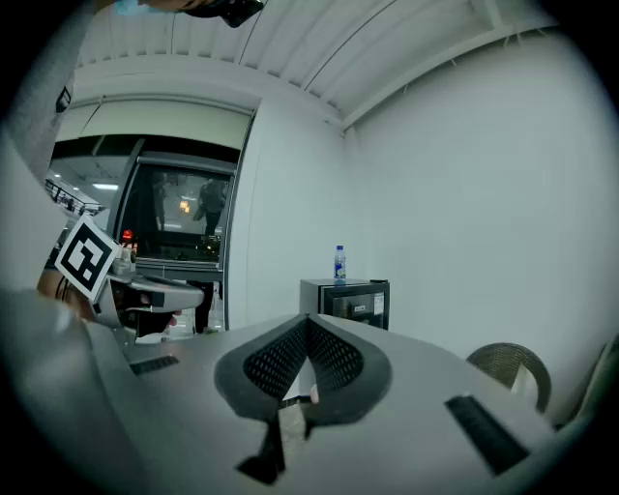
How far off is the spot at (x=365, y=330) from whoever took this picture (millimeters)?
Approximately 83 mm

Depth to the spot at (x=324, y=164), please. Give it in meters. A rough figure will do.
Approximately 1.25 m

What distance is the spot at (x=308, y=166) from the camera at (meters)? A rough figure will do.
Approximately 1.15 m

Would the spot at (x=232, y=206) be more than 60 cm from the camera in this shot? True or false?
True

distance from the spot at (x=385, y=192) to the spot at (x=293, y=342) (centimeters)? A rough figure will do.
Approximately 132 cm

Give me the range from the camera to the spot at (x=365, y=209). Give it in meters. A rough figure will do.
Approximately 1.28 m

